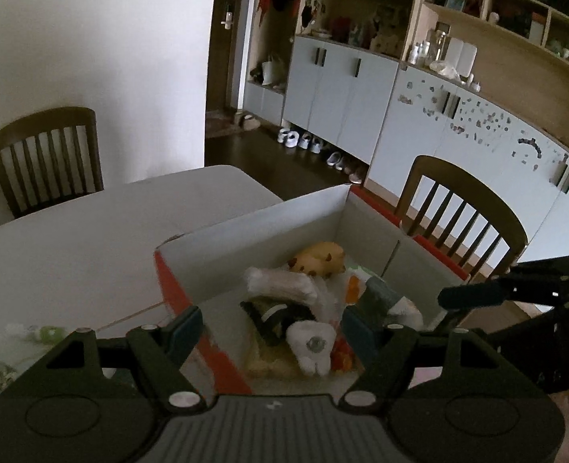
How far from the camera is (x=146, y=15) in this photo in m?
0.808

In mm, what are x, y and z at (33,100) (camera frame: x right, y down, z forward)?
(-884, -478, 704)

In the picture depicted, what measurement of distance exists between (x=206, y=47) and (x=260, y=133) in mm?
1672

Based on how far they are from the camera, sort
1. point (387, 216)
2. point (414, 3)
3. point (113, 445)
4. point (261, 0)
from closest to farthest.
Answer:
point (113, 445) → point (387, 216) → point (414, 3) → point (261, 0)

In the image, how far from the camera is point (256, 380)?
0.917 feet

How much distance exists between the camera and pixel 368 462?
1.53 inches

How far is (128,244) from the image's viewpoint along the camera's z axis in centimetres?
40.2

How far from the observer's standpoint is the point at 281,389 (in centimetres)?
27.7

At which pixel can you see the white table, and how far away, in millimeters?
[75,245], 378 millimeters

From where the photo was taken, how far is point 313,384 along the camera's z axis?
0.940ft

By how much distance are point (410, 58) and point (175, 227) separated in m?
1.848

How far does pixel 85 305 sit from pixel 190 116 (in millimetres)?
1110

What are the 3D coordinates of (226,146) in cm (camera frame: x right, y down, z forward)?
(-48.7, -72.0, 242.7)

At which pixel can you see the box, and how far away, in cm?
[382,235], 38.9 cm

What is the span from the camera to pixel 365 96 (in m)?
1.900

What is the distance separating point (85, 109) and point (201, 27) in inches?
22.36

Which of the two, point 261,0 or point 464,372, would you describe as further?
point 261,0

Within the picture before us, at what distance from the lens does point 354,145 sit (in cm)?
212.4

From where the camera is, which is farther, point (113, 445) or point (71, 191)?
point (71, 191)
